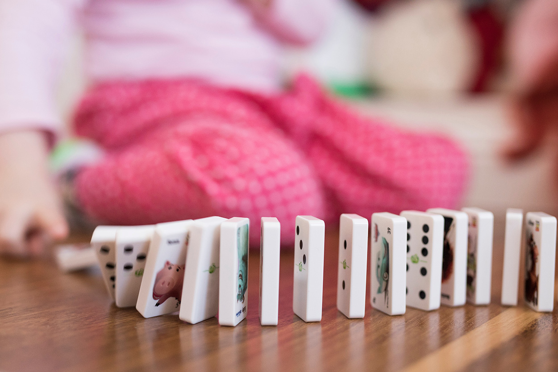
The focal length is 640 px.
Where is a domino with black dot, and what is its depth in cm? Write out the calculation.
Pixel: (308, 268)
Edges: (307, 320), (309, 215)
Apparent size = √((309 − 307)² + (320 − 215)²) = 105 px
Real size ≈ 4.5 cm
Depth = focal length × real size / apparent size = 640 × 4.5 / 105 = 27.4 cm
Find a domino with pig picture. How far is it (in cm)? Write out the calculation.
Pixel: (164, 269)
Edges: (151, 316), (176, 222)
Apparent size = √((176 − 151)² + (316 − 222)²) = 97 px
Real size ≈ 4.2 cm
Depth = focal length × real size / apparent size = 640 × 4.2 / 97 = 27.7 cm
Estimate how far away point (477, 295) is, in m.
0.30
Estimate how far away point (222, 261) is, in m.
0.27
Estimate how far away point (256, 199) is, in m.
0.38
